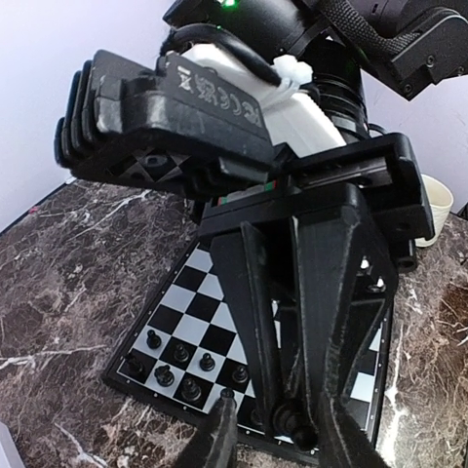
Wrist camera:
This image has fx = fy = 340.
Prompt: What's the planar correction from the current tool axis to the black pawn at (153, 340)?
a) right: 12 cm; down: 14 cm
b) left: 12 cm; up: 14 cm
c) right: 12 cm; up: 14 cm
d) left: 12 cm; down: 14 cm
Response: d) left: 12 cm; down: 14 cm

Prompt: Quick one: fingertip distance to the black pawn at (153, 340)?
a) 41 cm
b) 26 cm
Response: b) 26 cm

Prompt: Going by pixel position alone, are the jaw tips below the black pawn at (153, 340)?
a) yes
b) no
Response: a) yes

